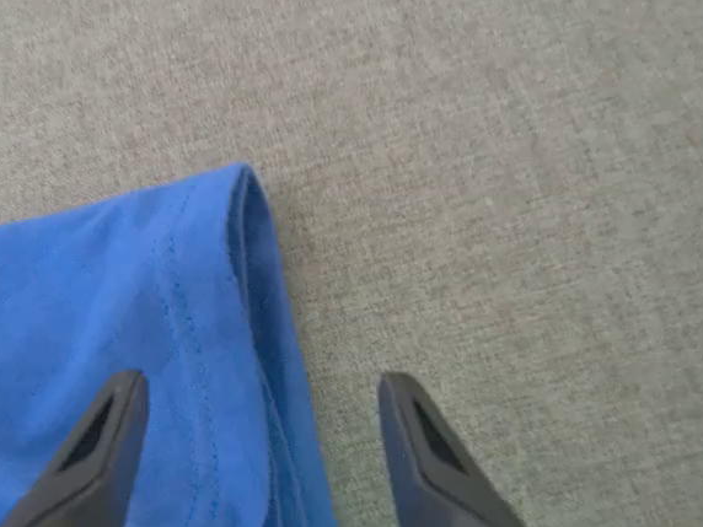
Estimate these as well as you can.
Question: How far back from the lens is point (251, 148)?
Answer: 0.167 metres

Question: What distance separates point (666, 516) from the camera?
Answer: 0.134 metres

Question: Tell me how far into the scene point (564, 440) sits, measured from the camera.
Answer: 0.139 metres

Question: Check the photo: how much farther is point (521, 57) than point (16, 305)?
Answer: 0.035 metres

